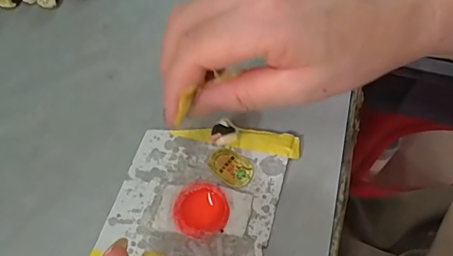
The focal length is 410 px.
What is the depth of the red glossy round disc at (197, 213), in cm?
23.0
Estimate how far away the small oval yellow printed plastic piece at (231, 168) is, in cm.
24.4
